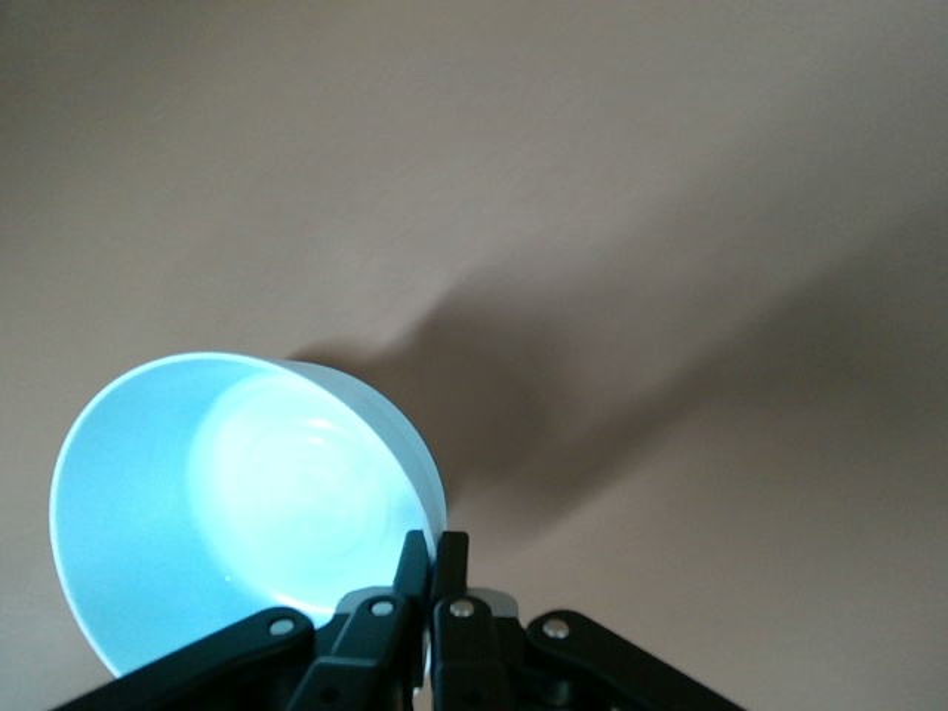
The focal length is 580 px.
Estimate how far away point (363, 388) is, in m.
0.172
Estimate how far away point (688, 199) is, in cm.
25.4
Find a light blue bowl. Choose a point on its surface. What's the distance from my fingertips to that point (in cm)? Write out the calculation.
Where the fingertips would meet: at (440, 566), depth ≈ 16.4 cm
Light blue bowl: at (228, 488), depth ≈ 20.2 cm
Ahead = object depth − fingertip depth = 20.2 − 16.4 = 3.8 cm
Right of the fingertips ≈ -7.8 cm
Down from the fingertips ≈ -1.4 cm
Distance = √(ahead² + right² + down²) = √(3.8² + (-7.8)² + (-1.4)²) = 8.8 cm
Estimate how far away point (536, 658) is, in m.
0.107
